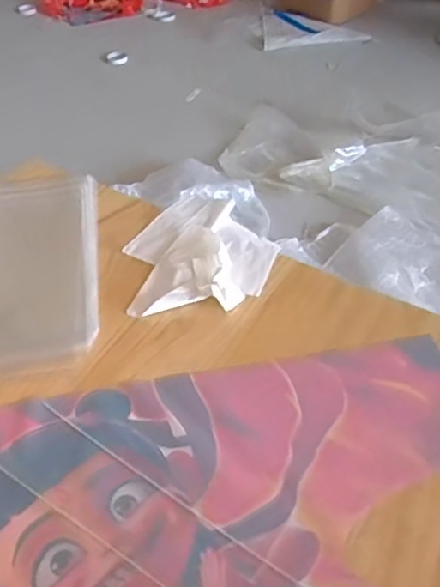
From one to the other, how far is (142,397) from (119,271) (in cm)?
18.6

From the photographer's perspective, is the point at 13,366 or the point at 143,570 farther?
the point at 13,366

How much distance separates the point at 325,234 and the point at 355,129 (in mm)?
405

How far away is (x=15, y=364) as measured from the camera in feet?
2.13

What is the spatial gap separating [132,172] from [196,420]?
1.24m

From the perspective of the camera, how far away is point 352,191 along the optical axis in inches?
63.42

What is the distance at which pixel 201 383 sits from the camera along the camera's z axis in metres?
0.64

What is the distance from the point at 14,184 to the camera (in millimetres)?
858

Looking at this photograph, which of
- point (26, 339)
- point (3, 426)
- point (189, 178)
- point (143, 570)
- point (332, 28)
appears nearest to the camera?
point (143, 570)

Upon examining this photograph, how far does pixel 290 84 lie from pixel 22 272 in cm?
157.8

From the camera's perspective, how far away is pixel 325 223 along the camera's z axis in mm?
1586

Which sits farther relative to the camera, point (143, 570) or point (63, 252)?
point (63, 252)

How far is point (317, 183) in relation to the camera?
1.66m

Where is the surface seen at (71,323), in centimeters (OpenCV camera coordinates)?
(-16.5, 3.4, 68.3)

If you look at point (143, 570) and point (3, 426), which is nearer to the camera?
point (143, 570)

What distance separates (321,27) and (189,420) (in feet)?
6.22

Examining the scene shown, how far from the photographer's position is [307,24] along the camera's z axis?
209.8 centimetres

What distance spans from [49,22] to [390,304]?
216.9 cm

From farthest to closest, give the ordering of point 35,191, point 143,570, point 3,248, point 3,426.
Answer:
point 35,191 > point 3,248 > point 3,426 > point 143,570

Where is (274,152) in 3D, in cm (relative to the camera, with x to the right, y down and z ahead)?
(15.4, -39.8, 172.6)

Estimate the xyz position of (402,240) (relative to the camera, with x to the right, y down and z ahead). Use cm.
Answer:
(42.0, -12.2, 143.2)

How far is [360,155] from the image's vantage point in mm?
1618

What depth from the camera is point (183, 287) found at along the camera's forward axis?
714 mm
